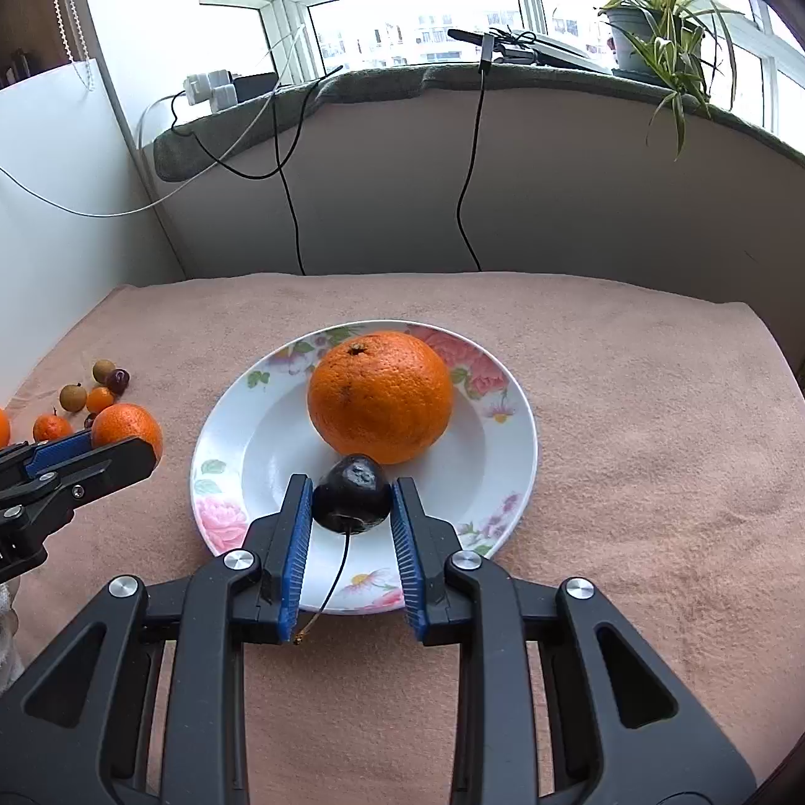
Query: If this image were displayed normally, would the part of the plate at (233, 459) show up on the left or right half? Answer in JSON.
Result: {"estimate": "left"}
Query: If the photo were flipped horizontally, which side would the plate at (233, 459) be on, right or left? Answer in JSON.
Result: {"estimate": "right"}
